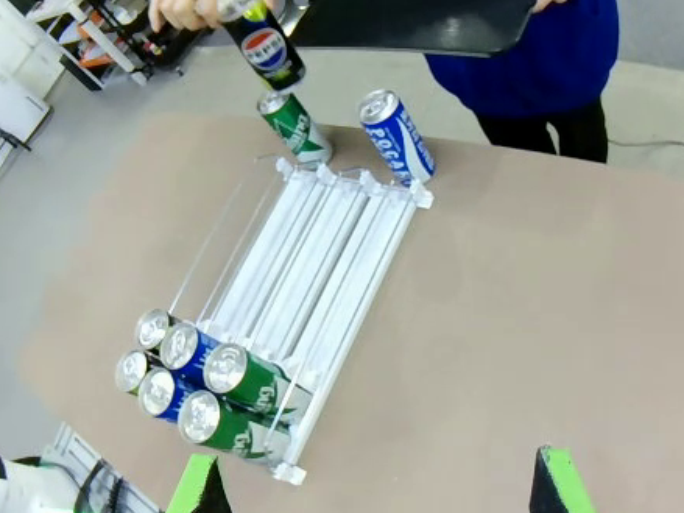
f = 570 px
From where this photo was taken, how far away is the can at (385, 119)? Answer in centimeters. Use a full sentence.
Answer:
From the lens, the can at (385, 119) is about 61.5 cm away.
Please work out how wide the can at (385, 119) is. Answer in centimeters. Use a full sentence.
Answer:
The can at (385, 119) has a width of 5.2 cm.
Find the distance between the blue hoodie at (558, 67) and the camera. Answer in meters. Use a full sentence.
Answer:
From the viewpoint of this photo, the blue hoodie at (558, 67) is 0.860 m away.
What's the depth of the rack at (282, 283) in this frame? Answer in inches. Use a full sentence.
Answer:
The range from the camera to the rack at (282, 283) is 28.5 in.
